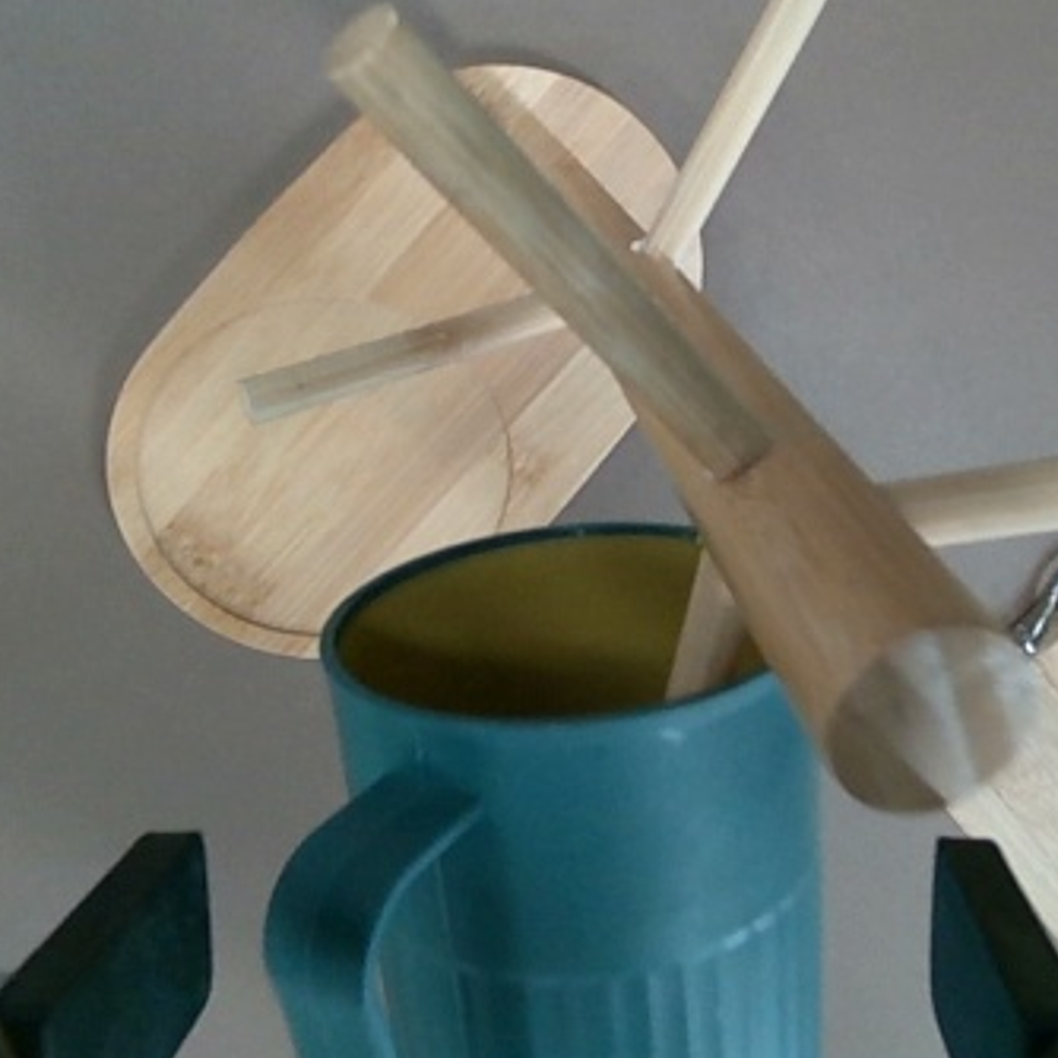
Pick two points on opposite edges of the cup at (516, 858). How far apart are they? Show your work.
True size ~ 7.6 cm
Edge pixels: (293, 858), (815, 858)
Apparent size = 815 - 293 = 522 px
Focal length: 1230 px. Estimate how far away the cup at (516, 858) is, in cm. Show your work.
Depth = focal length * true size / apparent size = 1230 * 7.6 / 522 = 17.9 cm
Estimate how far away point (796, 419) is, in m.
0.17
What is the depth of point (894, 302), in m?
0.43
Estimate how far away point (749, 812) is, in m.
0.17
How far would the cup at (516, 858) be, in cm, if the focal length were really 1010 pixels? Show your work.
Depth = focal length * true size / apparent size = 1010 * 7.6 / 522 = 14.7 cm
